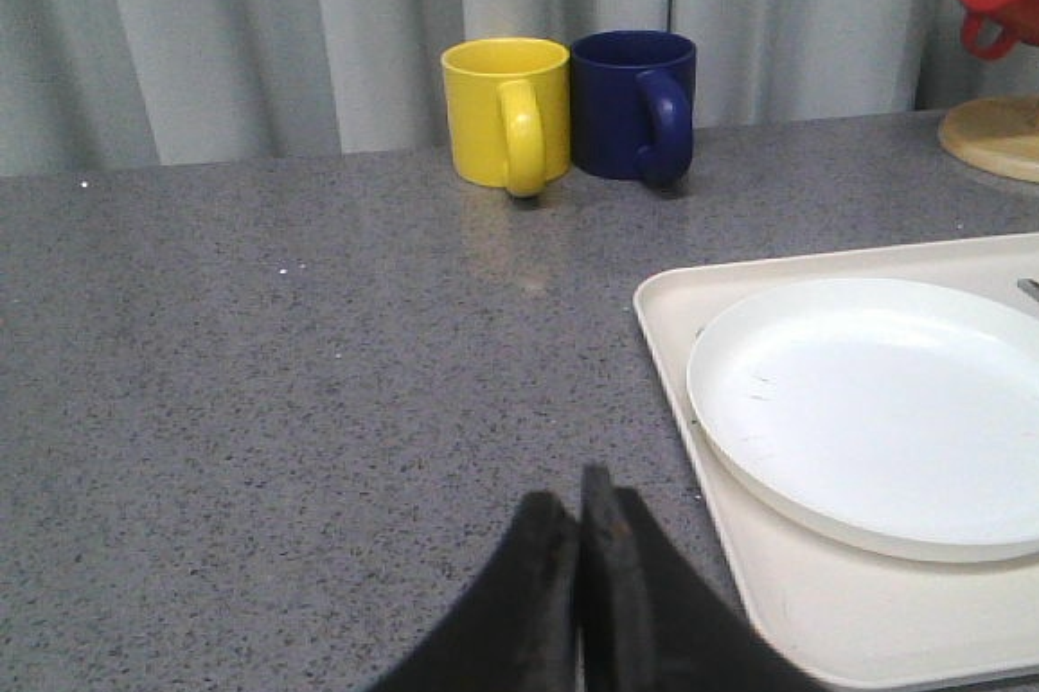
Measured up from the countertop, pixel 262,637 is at 0 cm.
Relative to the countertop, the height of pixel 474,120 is 5 cm.
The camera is 26 cm above the countertop.
